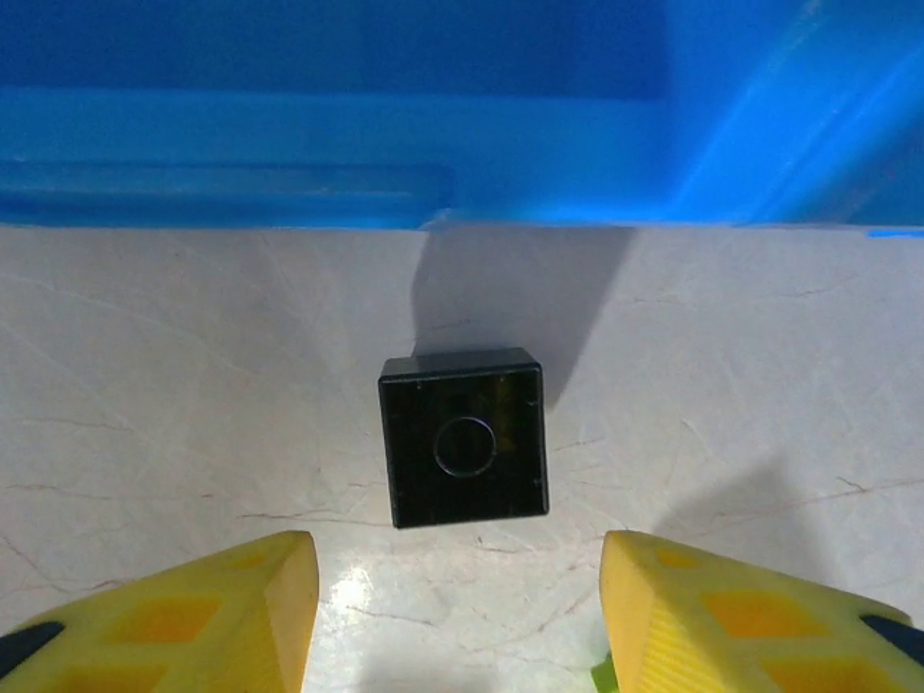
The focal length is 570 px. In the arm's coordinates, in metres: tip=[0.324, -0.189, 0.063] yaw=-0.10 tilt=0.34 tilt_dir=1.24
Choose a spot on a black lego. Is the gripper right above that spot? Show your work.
Black lego: pixel (464, 439)
Going straight down, the gripper lands at: (449, 510)
Error right in the picture: about 0.003 m
Error up in the picture: about 0.014 m
Picture right, in the arm's axes = (cos(yaw), sin(yaw)) = (cos(-0.10), sin(-0.10)) = (0.995, -0.100)
Picture up, in the arm's axes = (-sin(yaw), cos(yaw)) = (0.100, 0.995)
Move = error right * picture right + error up * picture up = 0.003 * (0.995, -0.100) + 0.014 * (0.100, 0.995) = (0.004, 0.014) m
Target = tip + move = (0.324, -0.189) + (0.004, 0.014) = (0.328, -0.175) m
Length of the move = sqrt(0.004^2 + 0.014^2) = 0.015 m
Lined up (within 0.02 m)? 0.015 < 0.02, so yes
